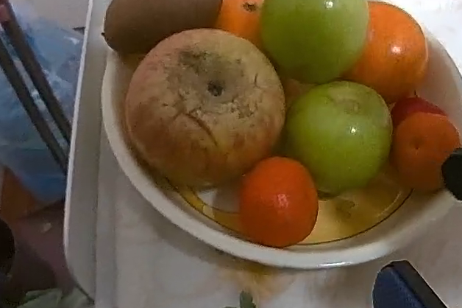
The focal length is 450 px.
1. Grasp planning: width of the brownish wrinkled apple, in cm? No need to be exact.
7
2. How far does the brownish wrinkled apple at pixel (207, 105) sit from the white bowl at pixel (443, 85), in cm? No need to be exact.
15
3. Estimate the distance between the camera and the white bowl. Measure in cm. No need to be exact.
23
